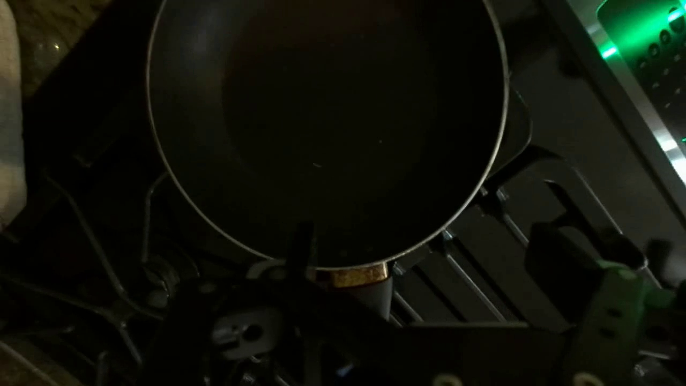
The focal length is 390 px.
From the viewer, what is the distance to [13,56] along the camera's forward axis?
0.307m

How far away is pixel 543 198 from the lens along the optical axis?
0.318 m

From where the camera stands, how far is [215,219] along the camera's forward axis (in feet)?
0.799

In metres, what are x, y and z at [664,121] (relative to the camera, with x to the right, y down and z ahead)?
(0.248, -0.057, 0.307)

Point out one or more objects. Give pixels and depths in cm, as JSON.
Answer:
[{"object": "copper-coloured collar", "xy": [359, 274], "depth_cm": 25.7}]

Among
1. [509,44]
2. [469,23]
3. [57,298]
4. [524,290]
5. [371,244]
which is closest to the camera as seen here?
[469,23]

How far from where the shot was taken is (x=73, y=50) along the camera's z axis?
307 millimetres

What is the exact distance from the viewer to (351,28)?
0.841 ft

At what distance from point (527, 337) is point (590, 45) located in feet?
0.911

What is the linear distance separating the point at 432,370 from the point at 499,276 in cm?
33.3

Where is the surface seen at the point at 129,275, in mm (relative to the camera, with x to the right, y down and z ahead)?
(-185, 70, 337)

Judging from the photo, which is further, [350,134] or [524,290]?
[524,290]

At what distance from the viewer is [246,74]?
0.264 meters

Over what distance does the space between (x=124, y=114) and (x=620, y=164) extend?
0.386 meters

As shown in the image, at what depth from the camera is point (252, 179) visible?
0.277m

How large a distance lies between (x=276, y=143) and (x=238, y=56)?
0.063 metres

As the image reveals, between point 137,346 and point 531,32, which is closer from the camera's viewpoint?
point 531,32

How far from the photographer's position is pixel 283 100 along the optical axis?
0.901 ft
